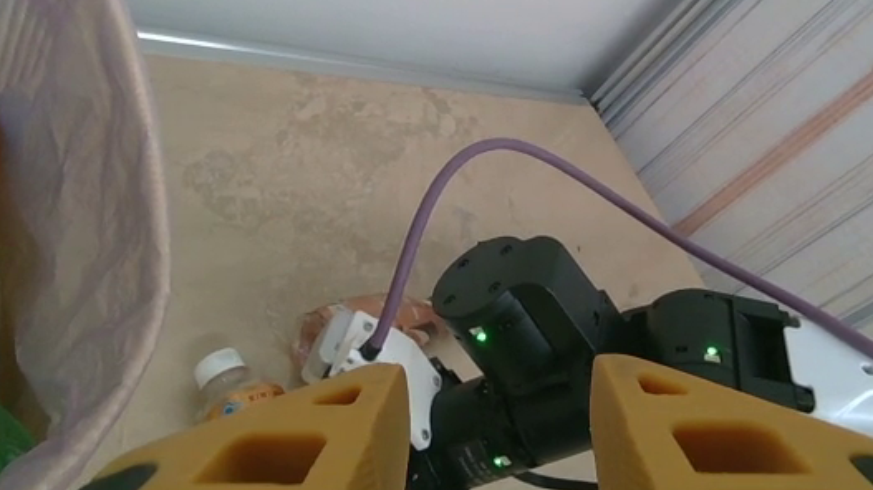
**Question:** Judged from the camera's view, is the sentence 'the white cap @ (224,360) is not on the gripper's right' true or false?
**Answer:** True

**Question:** Relative to the white cap @ (224,360), is the camera's pointing error a leftward one?
**Answer:** No

